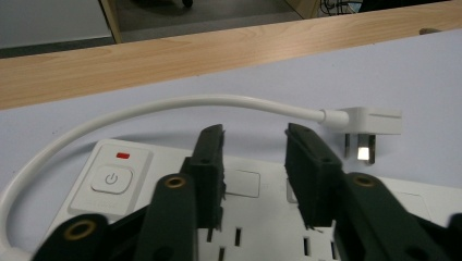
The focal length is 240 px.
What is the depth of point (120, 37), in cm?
128.1
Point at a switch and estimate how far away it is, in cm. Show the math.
Position in the image: (112, 176)
Edge pixels: (93, 177), (130, 182)
Apparent size = sqrt((130 - 93)^2 + (182 - 177)^2) = 37 px
Real size: about 1.8 cm
Depth = focal length * real size / apparent size = 240 * 1.8 / 37 = 11.7 cm
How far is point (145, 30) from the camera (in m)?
1.40
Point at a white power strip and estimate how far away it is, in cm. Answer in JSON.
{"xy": [264, 234], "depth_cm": 10.9}
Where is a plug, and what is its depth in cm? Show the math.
Position in the image: (373, 122)
Edge pixels: (365, 161), (369, 108)
Apparent size = sqrt((369 - 365)^2 + (161 - 108)^2) = 53 px
Real size: about 3.4 cm
Depth = focal length * real size / apparent size = 240 * 3.4 / 53 = 15.4 cm
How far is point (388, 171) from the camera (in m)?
0.17
